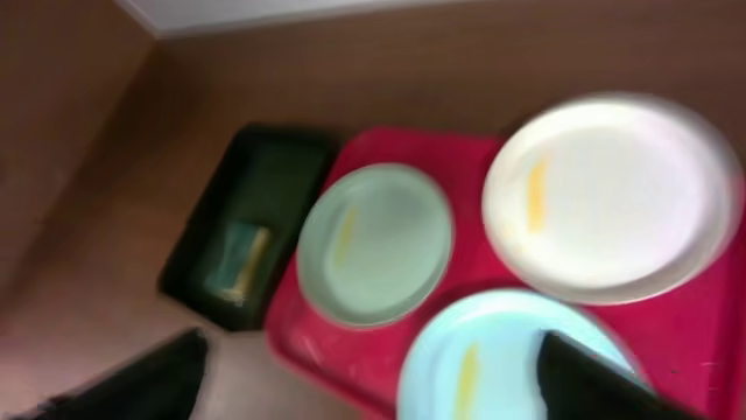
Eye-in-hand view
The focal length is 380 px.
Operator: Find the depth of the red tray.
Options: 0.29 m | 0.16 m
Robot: 0.29 m
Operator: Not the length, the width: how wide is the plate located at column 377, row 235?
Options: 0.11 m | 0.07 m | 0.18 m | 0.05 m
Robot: 0.18 m
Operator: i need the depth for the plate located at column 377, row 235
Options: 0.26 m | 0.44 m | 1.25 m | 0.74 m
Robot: 0.44 m
